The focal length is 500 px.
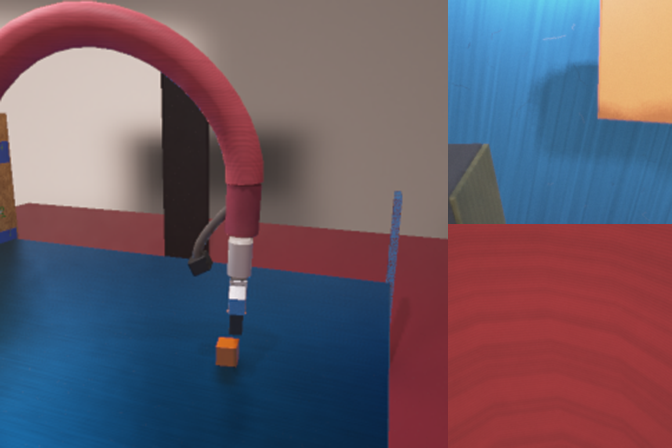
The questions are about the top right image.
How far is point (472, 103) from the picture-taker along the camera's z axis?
0.165 meters

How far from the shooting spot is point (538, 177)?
6.76 inches

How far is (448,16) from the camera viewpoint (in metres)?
0.155

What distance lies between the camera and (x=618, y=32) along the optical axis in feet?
0.379

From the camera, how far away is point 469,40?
6.18 inches

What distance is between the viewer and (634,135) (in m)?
0.159

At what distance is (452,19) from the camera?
15.6cm
